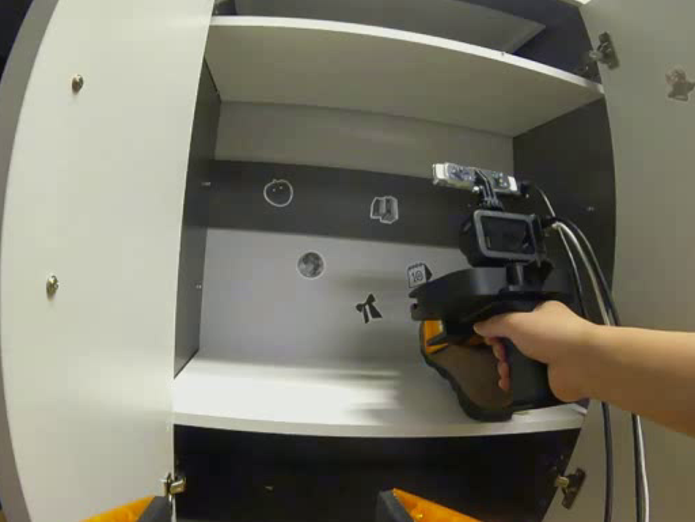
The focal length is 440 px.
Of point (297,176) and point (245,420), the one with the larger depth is point (297,176).
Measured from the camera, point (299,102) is 64.5 cm away.
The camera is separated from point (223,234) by 64.6 cm.
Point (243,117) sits 65.1 cm from the camera.
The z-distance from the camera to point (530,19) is 53.6 cm.
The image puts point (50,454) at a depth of 14.4 cm.
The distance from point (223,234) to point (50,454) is 52.6 cm.
